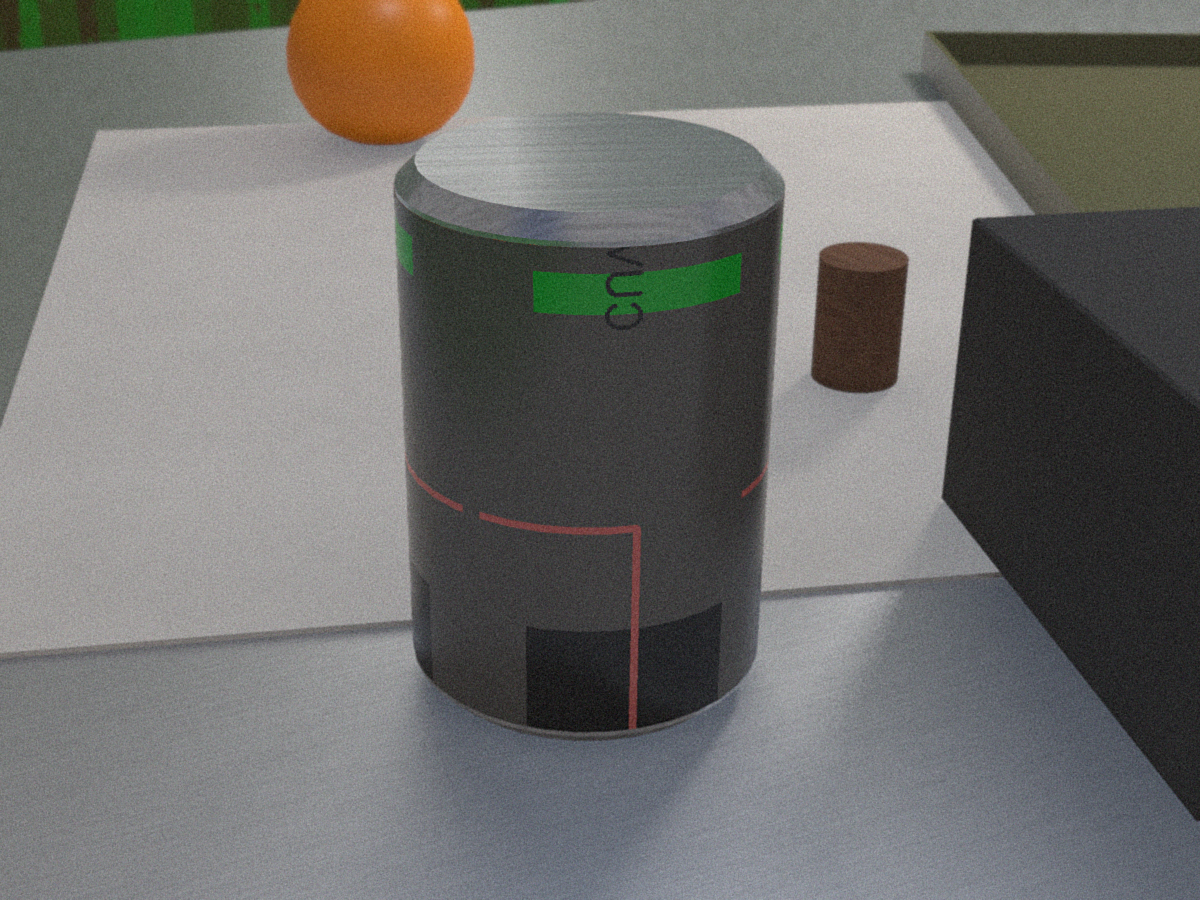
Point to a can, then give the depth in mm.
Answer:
(587, 415), 307 mm

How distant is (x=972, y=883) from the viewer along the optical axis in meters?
0.308

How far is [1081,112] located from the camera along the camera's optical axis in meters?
0.774

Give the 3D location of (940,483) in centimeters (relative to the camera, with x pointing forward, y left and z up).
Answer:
(44.7, -8.9, -0.9)

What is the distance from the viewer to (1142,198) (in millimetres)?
659

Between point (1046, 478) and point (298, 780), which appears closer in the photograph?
point (298, 780)

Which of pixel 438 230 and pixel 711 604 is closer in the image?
pixel 438 230

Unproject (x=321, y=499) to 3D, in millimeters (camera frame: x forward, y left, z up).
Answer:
(435, 71, -13)

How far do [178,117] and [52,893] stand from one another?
1.720 ft

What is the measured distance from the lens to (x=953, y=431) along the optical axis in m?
0.426

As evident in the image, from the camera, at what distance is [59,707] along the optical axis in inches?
13.93

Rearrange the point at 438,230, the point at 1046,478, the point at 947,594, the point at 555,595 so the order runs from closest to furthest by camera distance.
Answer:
the point at 438,230
the point at 555,595
the point at 1046,478
the point at 947,594

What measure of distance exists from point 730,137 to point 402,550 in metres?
0.135

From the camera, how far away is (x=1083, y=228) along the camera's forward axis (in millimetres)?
398

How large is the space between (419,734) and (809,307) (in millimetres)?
259

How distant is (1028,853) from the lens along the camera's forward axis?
0.315 meters

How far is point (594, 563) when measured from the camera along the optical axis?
320 millimetres

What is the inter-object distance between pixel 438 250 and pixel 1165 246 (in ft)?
0.579
